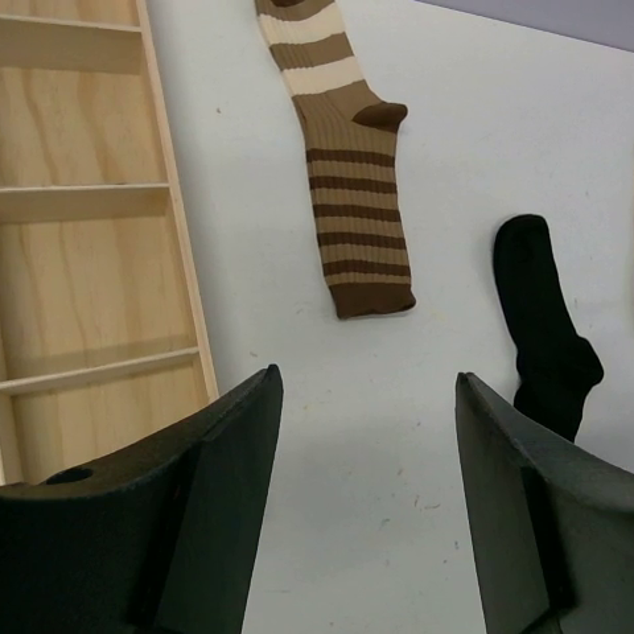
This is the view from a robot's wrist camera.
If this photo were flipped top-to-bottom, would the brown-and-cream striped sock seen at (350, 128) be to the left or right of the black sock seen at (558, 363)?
left
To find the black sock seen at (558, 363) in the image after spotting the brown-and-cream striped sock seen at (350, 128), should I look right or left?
right
